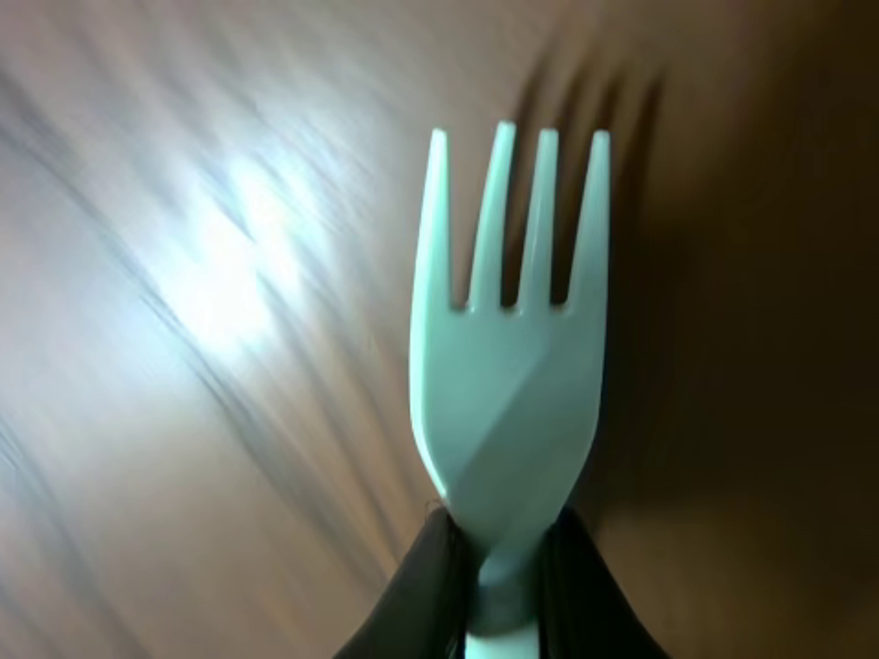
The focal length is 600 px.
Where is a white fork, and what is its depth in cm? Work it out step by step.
Position in the image: (504, 363)
Edge pixels: (411, 385), (599, 396)
Apparent size = sqrt((599 - 411)^2 + (396 - 385)^2) = 188 px
Actual size: about 2.6 cm
Distance = focal length * actual size / apparent size = 600 * 2.6 / 188 = 8.3 cm
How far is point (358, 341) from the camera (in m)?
0.092
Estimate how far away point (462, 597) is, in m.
0.079
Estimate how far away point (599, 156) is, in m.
0.076
